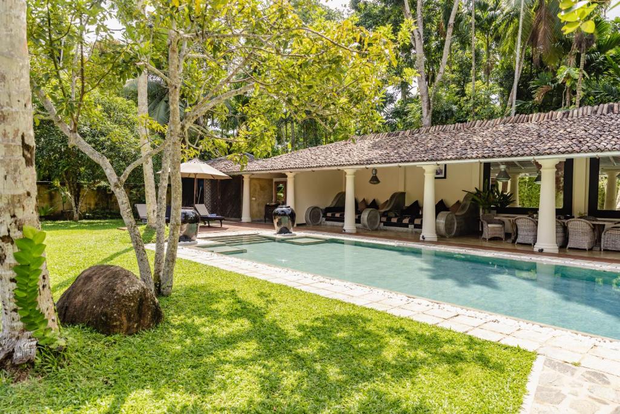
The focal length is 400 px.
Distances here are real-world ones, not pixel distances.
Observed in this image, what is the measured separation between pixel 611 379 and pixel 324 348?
8.64 feet

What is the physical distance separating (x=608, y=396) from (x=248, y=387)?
9.79ft

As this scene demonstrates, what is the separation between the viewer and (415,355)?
4051 mm

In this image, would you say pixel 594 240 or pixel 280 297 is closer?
pixel 280 297

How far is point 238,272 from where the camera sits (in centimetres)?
812

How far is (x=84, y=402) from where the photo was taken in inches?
120

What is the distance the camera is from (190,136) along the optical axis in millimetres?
24875

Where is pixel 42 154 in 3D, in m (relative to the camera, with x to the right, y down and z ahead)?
(-11.20, -2.18, 16.78)

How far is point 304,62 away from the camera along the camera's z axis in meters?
5.91

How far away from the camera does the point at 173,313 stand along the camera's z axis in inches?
206

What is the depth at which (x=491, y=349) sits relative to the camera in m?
4.24

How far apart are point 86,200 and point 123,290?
18527 mm

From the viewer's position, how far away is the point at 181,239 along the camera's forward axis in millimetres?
12641

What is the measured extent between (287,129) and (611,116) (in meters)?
23.0

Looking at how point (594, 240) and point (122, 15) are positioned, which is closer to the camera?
point (122, 15)

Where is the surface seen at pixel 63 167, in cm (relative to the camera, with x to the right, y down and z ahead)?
(-1069, -171, 1736)

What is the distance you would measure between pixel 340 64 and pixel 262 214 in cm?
1727

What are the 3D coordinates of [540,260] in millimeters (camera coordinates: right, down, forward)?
(5571, 1300, 9664)

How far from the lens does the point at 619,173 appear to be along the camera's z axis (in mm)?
12516

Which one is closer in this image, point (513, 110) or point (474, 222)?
point (474, 222)

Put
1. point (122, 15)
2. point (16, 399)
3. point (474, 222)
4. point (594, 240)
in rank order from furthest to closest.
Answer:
point (474, 222), point (594, 240), point (122, 15), point (16, 399)

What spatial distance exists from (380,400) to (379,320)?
202cm

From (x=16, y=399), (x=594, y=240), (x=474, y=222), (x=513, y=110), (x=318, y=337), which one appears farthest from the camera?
(x=513, y=110)
